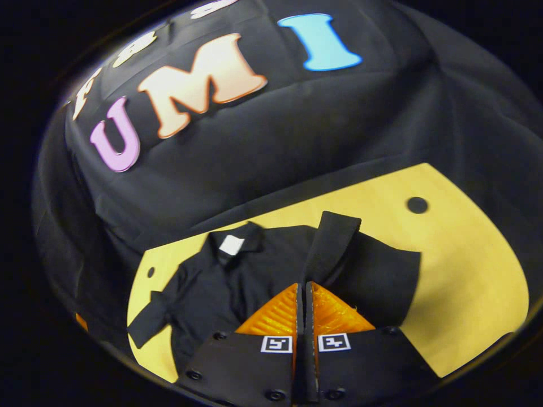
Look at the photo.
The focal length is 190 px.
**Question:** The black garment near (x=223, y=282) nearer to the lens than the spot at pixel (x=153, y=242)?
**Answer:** Yes

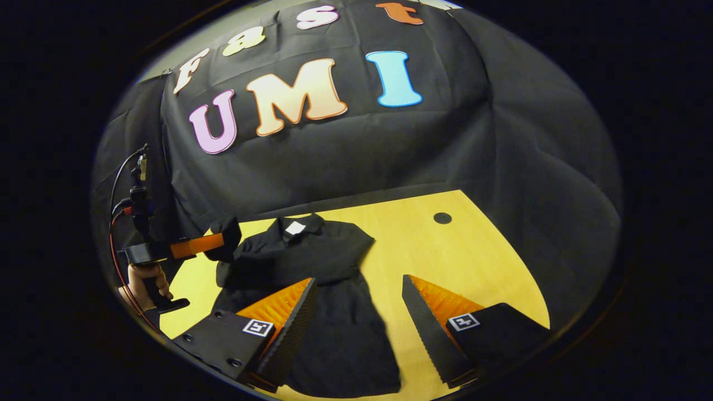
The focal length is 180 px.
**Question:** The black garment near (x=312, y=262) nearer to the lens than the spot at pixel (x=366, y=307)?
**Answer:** No

